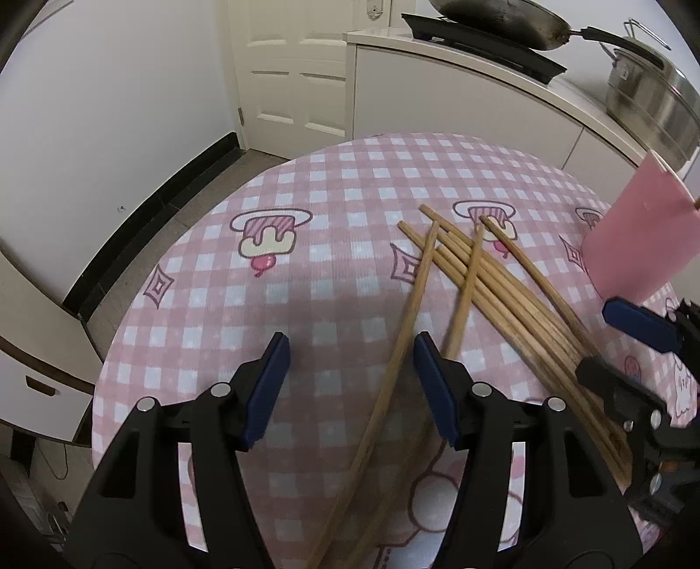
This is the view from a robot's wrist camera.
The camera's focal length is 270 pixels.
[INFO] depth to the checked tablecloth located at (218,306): 5 inches
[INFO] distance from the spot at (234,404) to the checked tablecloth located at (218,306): 3 inches
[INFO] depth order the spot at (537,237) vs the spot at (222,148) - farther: The spot at (222,148)
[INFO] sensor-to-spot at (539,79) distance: 11 inches
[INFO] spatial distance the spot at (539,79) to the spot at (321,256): 18 inches
